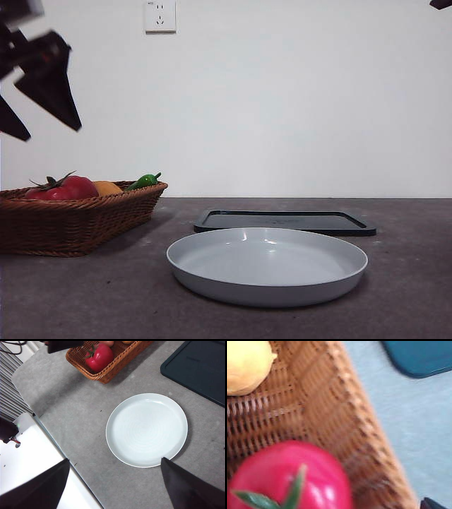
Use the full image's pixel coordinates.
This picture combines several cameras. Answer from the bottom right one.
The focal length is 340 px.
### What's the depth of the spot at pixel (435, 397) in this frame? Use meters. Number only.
0.325

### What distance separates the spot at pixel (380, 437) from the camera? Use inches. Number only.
8.9

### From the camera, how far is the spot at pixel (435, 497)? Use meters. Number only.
0.284

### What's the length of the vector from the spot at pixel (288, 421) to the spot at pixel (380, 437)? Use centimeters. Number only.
8.5

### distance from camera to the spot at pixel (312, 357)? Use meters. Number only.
0.267

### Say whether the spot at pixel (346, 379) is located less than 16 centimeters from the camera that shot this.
No

